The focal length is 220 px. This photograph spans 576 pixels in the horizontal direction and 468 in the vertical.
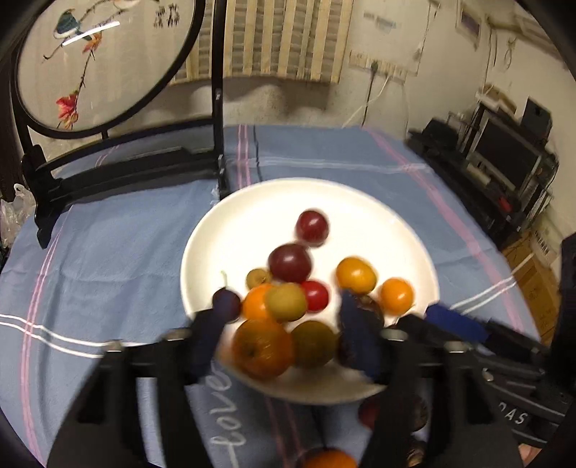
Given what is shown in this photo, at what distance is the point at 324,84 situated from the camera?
813 millimetres

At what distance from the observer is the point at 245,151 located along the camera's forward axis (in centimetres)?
38.8

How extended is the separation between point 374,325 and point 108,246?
29.8 centimetres

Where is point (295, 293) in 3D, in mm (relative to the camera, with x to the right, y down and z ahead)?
(8, 41, 153)

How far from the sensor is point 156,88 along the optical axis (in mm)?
203

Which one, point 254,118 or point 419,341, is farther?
point 254,118

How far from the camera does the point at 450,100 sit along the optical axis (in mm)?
878

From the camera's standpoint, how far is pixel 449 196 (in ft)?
1.156

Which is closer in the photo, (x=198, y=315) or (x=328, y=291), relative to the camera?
(x=198, y=315)

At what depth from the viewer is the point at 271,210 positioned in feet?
0.876

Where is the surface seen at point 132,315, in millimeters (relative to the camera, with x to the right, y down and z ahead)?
(-148, 76, 167)

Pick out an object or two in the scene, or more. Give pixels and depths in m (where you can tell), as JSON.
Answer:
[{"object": "round embroidered screen", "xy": [101, 61]}, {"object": "greenish fruit", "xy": [313, 344], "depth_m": 0.139}, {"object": "white plate", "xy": [252, 202], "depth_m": 0.259}, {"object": "blue striped tablecloth", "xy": [108, 259], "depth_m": 0.205}]

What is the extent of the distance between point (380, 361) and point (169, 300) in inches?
7.51

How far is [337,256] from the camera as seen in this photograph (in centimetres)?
23.9

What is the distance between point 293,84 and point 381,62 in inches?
18.30

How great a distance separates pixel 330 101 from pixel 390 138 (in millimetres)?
517

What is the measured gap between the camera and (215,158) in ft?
0.926

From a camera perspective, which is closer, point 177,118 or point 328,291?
point 328,291
